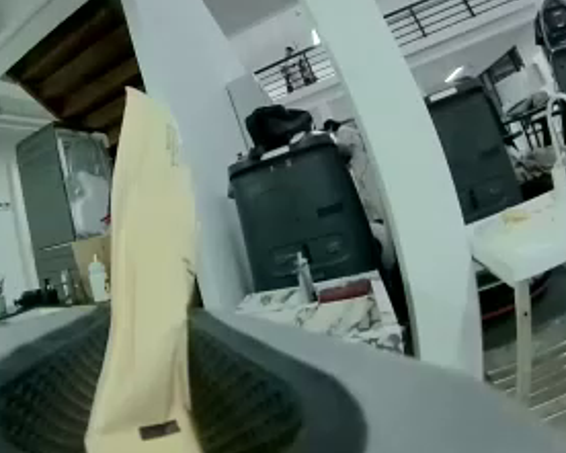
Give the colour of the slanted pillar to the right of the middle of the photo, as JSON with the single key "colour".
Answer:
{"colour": "white"}
depth of the spot at pixel (148, 277)
A rough figure will do.
Answer:
Roughly 10 centimeters.
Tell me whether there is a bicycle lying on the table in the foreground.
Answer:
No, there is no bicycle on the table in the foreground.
Where along the depth axis is the spot at (78, 261), counting from the camera? A rough figure will do.
Answer:
Roughly 133 centimeters.
Quick one: depth of the spot at (91, 60)? A rough figure will do.
Answer:
Roughly 186 centimeters.
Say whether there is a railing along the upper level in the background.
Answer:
Yes, a railing runs along the upper level.
Does the spot at (314, 218) lie farther from the camera than the spot at (152, 357)?
Answer:
Yes.
